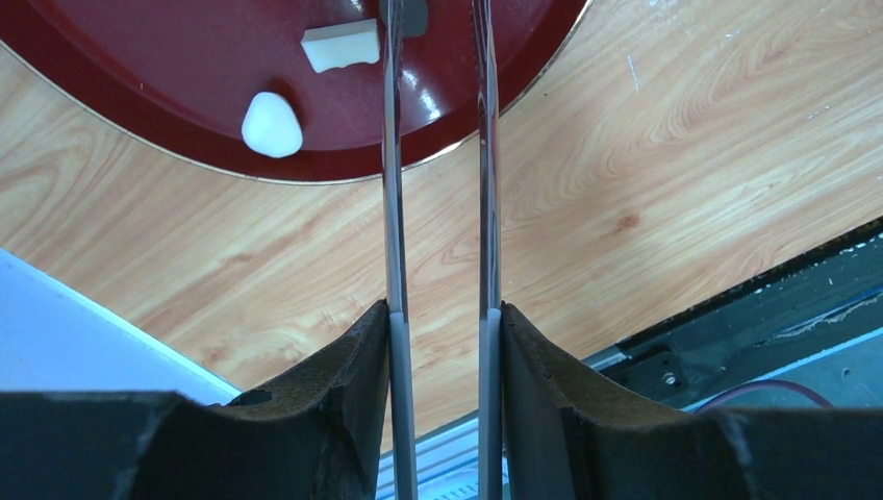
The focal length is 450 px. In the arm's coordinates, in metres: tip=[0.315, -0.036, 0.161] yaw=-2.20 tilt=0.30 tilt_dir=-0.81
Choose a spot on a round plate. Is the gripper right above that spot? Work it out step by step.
Round plate: at (167, 63)
Going straight down, the gripper lands at: (434, 162)
Gap right in the image ≈ -0.139 m
Gap up in the image ≈ 0.047 m
Image right, in the arm's axes = (cos(yaw), sin(yaw)) = (cos(-2.20), sin(-2.20)) = (-0.589, -0.808)
Image up, in the arm's axes = (-sin(yaw), cos(yaw)) = (0.808, -0.589)
Move = gap right × image right + gap up × image up = -0.139 × (-0.589, -0.808) + 0.047 × (0.808, -0.589) = (0.120, 0.085) m
Goal = tip + move = (0.315, -0.036) + (0.120, 0.085) = (0.435, 0.049) m
Length of the move = √(0.120² + 0.085²) = 0.147 m
Lined up (within 0.02 m)? 0.147 ≥ 0.02, so no
